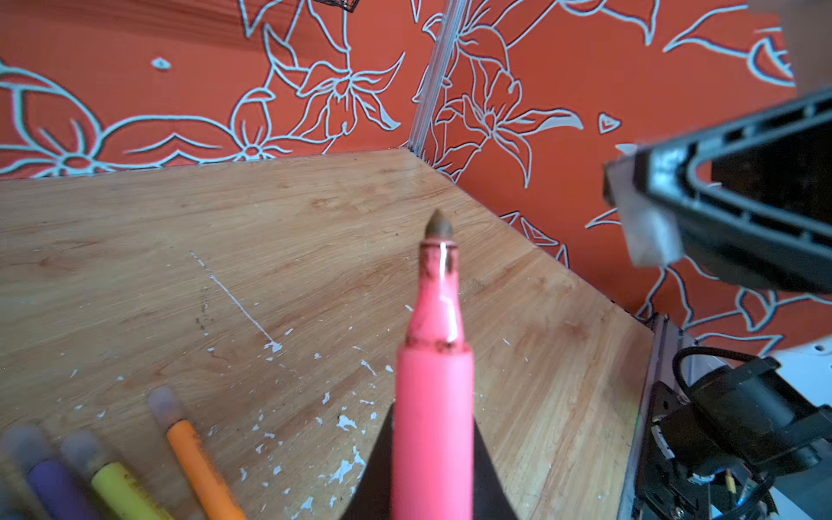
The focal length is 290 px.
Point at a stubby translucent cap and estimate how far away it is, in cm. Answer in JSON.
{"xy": [166, 408], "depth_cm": 24.0}
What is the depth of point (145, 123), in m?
0.440
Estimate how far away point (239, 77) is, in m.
0.493
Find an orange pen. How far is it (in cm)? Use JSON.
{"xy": [209, 486], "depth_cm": 21.1}
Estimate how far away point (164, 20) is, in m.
0.397
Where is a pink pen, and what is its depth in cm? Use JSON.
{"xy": [434, 371], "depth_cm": 5.2}
